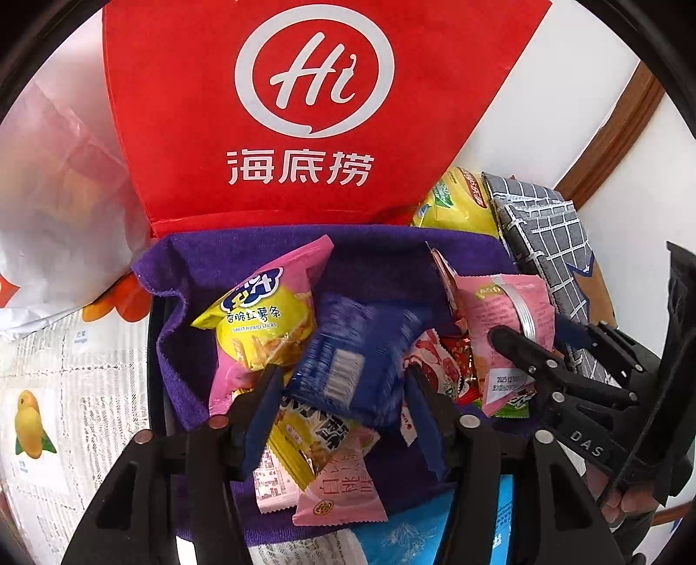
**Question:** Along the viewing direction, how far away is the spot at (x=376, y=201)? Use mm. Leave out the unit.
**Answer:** 194

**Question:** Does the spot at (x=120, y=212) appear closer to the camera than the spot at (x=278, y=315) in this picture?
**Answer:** nope

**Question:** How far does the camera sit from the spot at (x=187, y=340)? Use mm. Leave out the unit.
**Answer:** 144

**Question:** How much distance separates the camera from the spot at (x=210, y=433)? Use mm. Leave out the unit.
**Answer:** 66

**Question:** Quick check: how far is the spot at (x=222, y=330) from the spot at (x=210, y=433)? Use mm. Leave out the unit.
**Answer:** 72

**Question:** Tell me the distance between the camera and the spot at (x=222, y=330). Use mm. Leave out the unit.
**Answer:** 130

